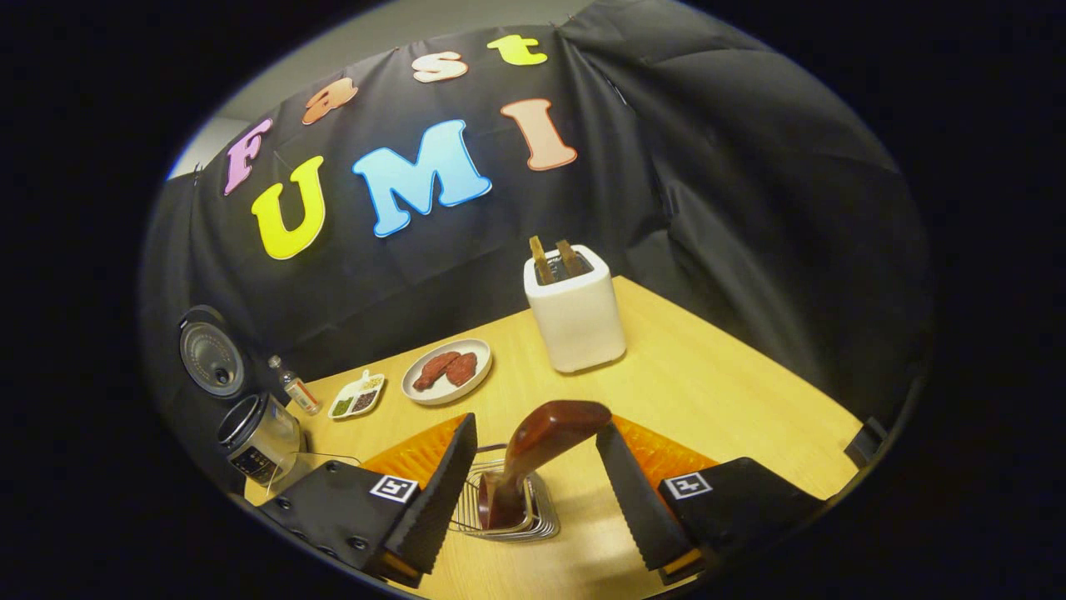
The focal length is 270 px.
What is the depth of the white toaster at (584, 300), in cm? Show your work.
Real size ≈ 11.2 cm
Edges: (533, 313), (614, 294)
Size in pixels = √((614 − 533)² + (313 − 294)²) = 83 px
Distance = focal length × real size / size in pixels = 270 × 11.2 / 83 = 36.4 cm
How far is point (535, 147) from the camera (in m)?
0.70
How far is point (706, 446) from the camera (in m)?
0.20
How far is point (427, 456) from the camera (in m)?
0.09
